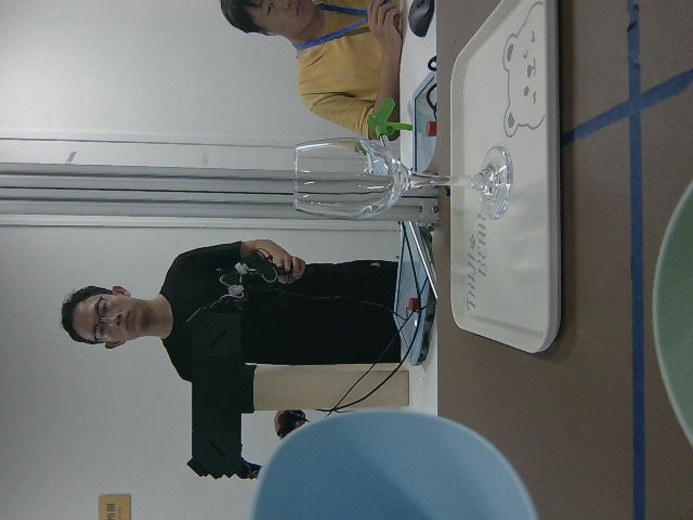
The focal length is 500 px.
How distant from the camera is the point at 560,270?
37.4 cm

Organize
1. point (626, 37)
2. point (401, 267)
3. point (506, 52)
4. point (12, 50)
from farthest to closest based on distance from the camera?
point (12, 50) → point (401, 267) → point (506, 52) → point (626, 37)

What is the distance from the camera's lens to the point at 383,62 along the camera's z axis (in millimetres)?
1401

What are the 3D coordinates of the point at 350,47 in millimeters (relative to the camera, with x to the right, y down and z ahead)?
(9, -629, 1467)

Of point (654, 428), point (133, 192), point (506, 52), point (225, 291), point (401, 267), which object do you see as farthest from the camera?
point (225, 291)

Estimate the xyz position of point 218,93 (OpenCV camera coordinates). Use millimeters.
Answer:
(-641, -842, 2506)

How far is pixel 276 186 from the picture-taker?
0.642m

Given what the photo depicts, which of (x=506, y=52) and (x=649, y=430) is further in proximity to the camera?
(x=506, y=52)

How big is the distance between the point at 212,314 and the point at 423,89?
713 mm

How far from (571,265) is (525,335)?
3.25 inches

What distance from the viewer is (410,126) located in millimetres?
1234

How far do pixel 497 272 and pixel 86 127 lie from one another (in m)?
2.506

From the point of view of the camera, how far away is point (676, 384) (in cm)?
19.4

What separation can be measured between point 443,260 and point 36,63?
8.540 ft

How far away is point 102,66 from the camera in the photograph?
2456 mm

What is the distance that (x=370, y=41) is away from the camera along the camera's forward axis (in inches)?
57.00

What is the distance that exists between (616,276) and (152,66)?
2.626 m

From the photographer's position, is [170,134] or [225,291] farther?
[170,134]

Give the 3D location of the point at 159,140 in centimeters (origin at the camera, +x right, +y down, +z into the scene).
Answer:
(-91.9, -60.2, 247.1)

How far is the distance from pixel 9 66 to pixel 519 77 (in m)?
2.783

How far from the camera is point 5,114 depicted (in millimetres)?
2416

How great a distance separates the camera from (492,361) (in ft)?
1.654

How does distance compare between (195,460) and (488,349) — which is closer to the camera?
(488,349)
